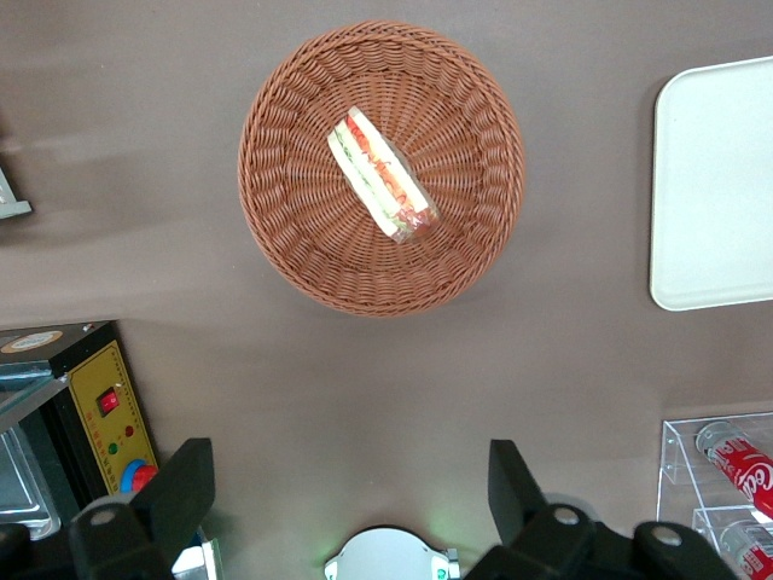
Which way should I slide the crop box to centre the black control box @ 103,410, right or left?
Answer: Left
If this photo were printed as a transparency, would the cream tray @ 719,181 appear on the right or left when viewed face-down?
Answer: Left
